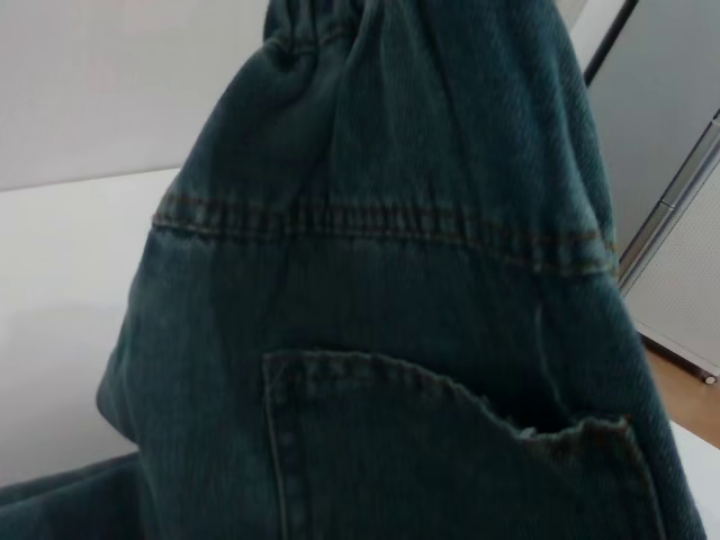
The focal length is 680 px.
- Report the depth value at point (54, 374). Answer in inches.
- 11in.
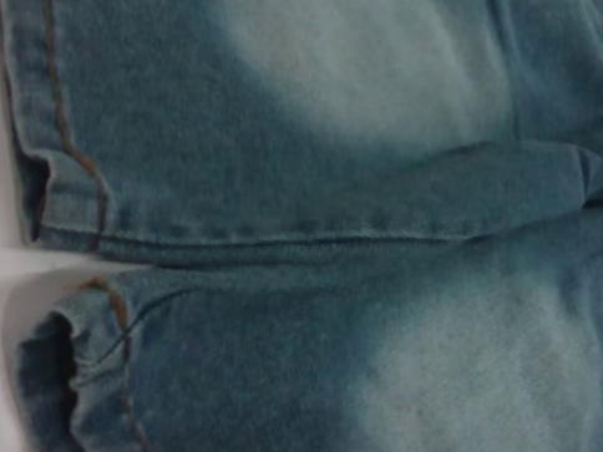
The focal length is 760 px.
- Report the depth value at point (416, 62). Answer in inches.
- 13in.
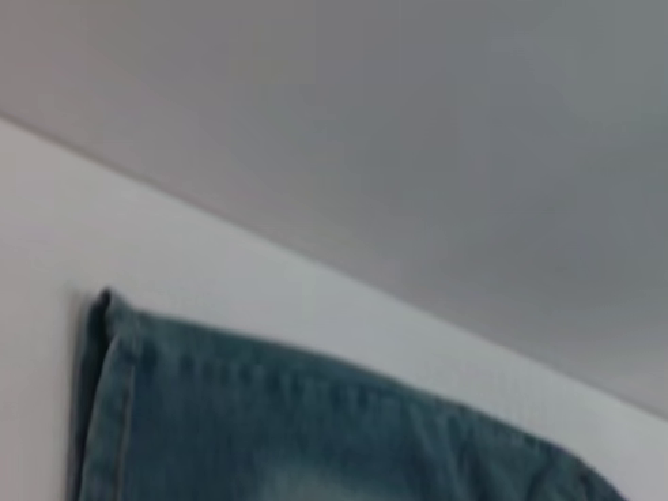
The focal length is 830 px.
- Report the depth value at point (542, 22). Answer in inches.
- 15in.
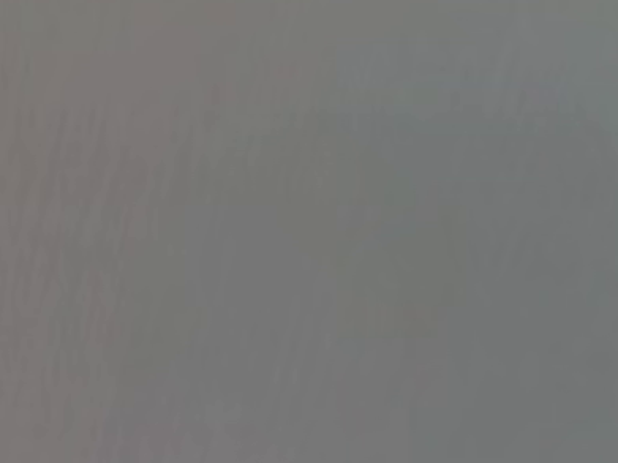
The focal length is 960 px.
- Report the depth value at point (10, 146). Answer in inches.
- 11in.
